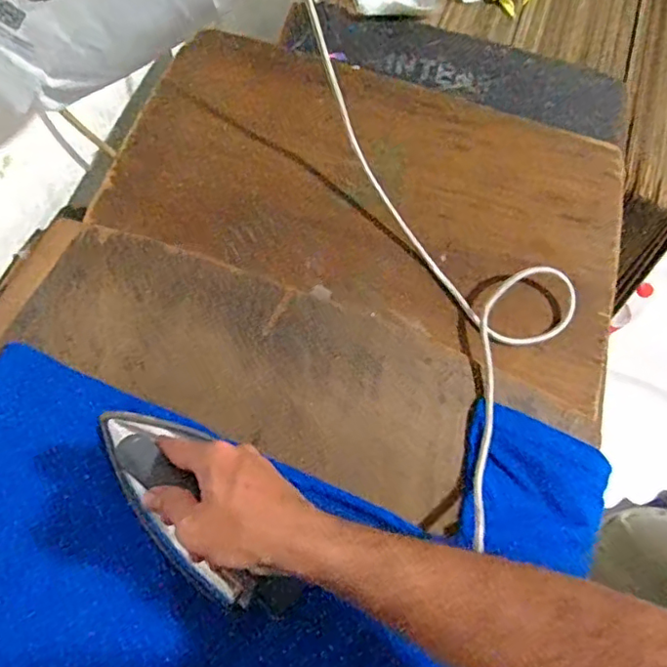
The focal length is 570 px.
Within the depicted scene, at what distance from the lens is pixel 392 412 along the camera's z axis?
56.5 cm

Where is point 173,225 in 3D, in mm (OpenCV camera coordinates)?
(-178, -121, 636)

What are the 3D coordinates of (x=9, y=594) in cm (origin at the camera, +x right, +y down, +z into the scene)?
(-28.7, 23.0, 52.8)

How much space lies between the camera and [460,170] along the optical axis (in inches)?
26.12

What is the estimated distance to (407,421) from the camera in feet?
1.841

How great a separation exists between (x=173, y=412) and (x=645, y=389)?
1.295 meters

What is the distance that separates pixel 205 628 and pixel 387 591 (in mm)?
239

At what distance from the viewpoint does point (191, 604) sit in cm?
51.6

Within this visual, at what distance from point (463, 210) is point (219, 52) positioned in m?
0.369

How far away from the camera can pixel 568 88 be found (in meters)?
0.688

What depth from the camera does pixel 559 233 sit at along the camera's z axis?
640 millimetres

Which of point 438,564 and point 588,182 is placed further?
point 588,182

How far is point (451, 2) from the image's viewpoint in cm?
75.2

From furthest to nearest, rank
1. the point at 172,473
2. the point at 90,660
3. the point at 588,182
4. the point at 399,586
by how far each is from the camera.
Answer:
the point at 588,182 > the point at 90,660 > the point at 172,473 > the point at 399,586

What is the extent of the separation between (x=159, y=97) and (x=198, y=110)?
0.051 meters

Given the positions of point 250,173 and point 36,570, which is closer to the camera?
point 36,570

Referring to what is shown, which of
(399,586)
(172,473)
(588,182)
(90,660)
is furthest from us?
(588,182)

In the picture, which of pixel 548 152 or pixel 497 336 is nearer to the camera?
pixel 497 336

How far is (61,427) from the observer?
553 millimetres

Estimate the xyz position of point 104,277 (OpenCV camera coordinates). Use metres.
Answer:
(-0.239, -0.059, 0.601)

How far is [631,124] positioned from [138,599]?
76.7 cm

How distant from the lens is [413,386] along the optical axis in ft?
1.879

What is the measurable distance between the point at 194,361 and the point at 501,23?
1.979 ft
